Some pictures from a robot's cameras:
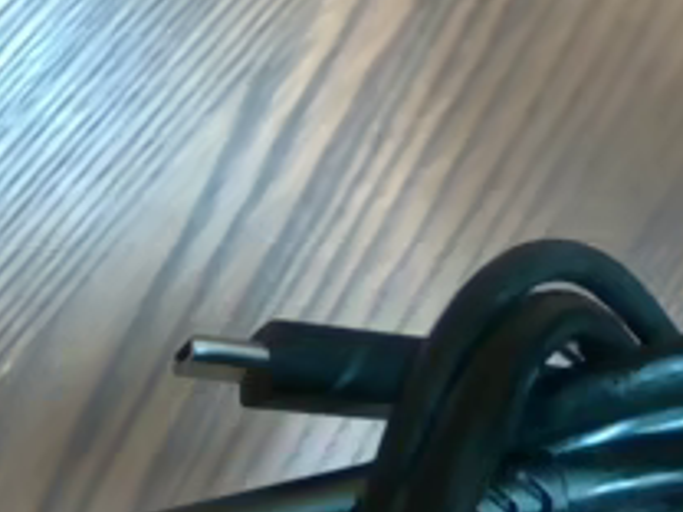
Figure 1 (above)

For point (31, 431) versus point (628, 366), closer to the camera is point (628, 366).
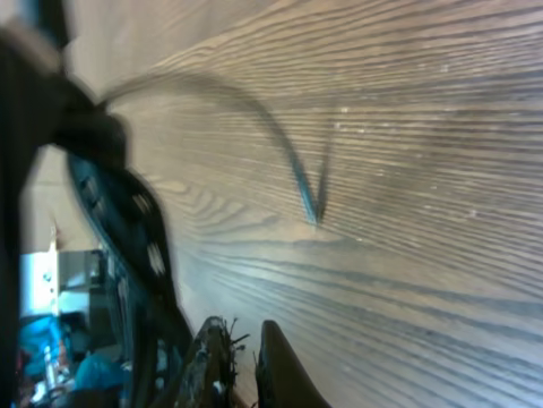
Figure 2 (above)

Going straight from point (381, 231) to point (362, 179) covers 0.033 meters.
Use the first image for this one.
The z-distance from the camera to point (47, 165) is 0.259 meters.
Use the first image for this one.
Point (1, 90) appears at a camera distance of 0.257 meters.
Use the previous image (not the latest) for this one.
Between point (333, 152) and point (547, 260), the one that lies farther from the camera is point (333, 152).
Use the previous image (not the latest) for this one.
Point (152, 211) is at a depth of 0.265 meters.
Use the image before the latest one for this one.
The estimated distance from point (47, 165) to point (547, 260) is 0.185 meters.
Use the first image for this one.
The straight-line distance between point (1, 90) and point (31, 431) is 0.081 meters.
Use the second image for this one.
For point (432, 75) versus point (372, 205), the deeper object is point (372, 205).
